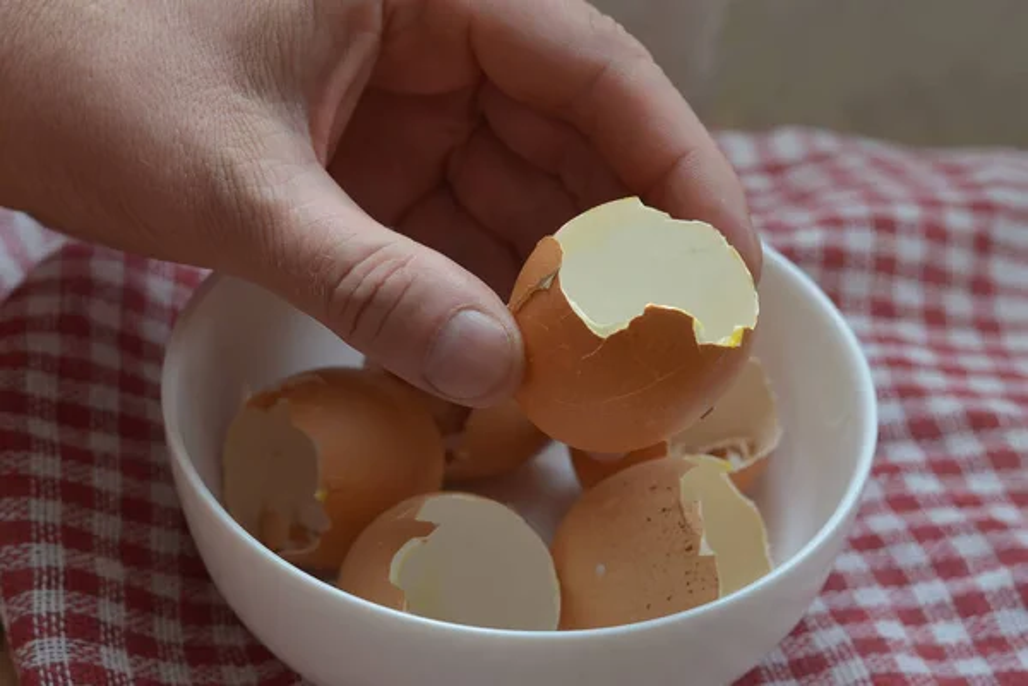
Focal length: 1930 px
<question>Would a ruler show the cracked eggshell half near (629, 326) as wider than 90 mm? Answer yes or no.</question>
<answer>no</answer>
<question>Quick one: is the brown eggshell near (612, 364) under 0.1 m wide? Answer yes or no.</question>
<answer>yes</answer>
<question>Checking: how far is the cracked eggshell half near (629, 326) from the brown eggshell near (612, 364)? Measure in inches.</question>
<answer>around 0.3 in</answer>
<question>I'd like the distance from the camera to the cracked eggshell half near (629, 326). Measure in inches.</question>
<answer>around 13.7 in</answer>
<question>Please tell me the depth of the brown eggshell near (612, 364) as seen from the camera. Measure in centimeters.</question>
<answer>around 35.1 cm</answer>
